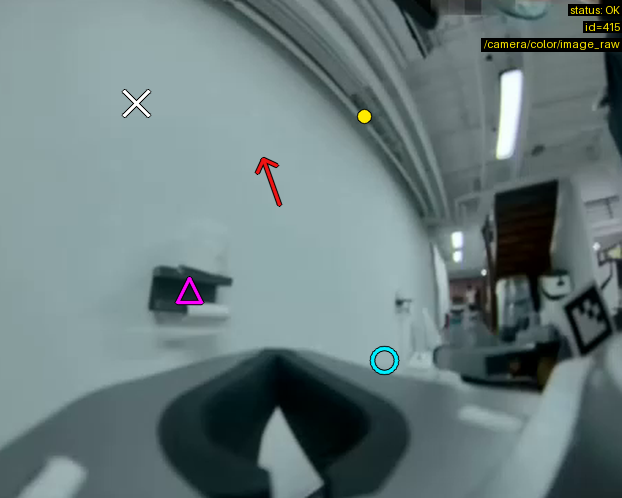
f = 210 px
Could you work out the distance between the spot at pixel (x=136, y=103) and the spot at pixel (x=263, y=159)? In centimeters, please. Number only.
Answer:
46
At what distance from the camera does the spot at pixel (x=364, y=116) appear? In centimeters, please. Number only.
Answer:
164
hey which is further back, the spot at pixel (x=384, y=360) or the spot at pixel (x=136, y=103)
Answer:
spot at pixel (x=384, y=360)
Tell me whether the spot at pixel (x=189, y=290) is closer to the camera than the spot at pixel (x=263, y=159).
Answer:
yes
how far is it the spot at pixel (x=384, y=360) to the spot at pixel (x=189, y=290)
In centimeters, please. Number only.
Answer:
148
